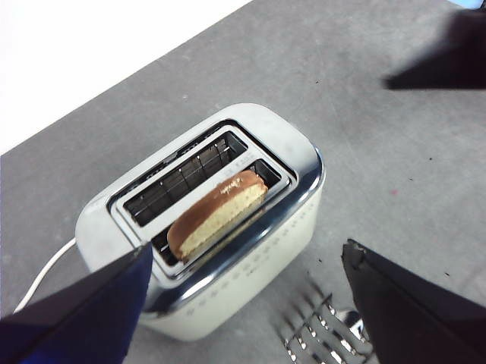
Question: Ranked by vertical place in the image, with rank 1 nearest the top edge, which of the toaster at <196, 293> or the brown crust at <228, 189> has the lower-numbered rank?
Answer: The brown crust

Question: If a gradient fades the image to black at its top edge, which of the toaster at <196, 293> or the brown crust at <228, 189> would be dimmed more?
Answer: The brown crust

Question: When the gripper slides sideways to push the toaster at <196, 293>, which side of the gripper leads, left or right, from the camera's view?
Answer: Left

